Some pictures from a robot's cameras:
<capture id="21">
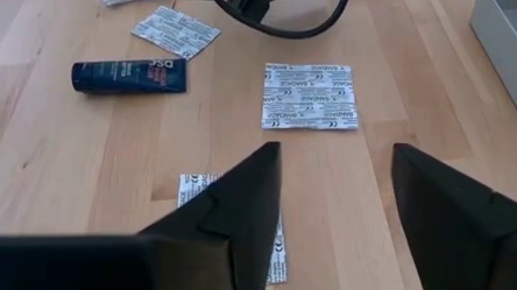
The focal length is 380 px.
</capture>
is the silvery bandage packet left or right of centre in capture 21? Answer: left
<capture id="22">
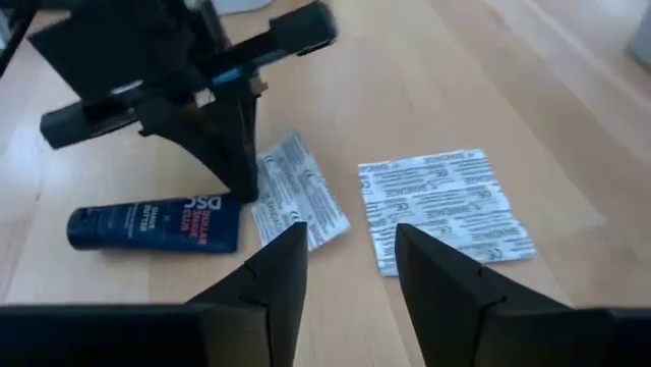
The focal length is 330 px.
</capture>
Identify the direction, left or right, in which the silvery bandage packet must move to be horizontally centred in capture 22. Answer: left
